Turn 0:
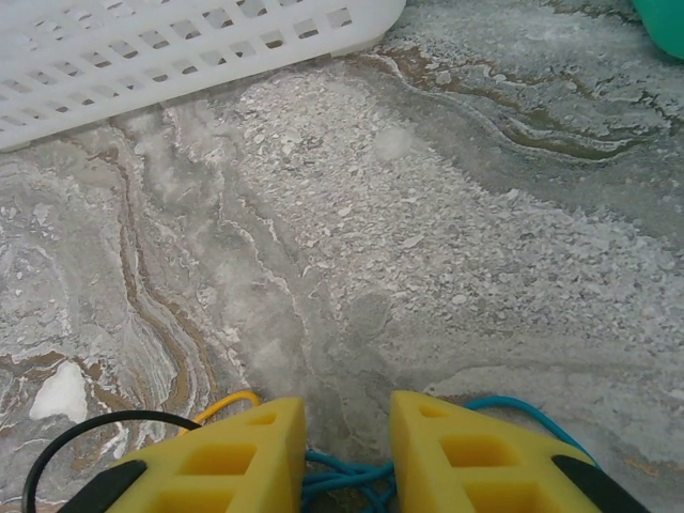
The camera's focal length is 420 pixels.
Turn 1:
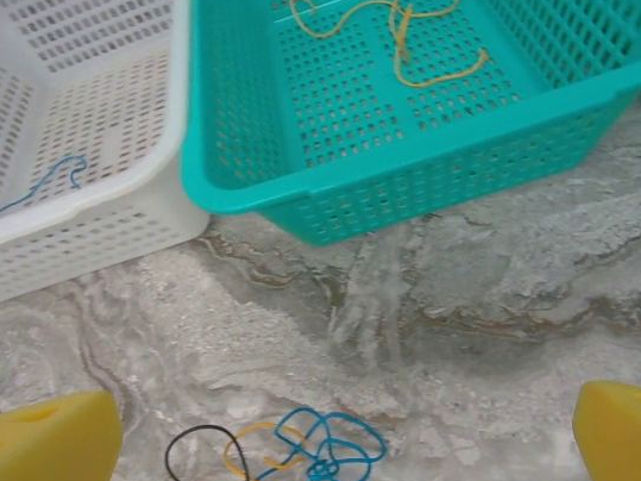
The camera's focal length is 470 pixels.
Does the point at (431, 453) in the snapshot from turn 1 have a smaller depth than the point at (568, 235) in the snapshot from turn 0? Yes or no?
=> no
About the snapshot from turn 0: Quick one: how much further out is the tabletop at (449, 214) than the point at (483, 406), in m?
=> 0.021 m
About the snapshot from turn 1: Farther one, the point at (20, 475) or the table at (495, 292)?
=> the table at (495, 292)
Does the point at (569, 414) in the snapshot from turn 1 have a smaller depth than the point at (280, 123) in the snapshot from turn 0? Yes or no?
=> no
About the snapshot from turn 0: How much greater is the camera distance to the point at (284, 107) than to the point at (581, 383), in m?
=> 0.057 m
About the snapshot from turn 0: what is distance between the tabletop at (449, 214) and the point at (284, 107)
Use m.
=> 0.073 m
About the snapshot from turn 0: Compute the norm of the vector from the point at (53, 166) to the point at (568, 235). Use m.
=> 0.190 m
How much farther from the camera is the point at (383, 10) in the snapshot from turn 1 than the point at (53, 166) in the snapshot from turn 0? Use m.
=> 0.264 m
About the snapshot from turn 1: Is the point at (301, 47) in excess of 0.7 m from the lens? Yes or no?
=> no
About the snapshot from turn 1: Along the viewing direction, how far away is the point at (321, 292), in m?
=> 0.299 m
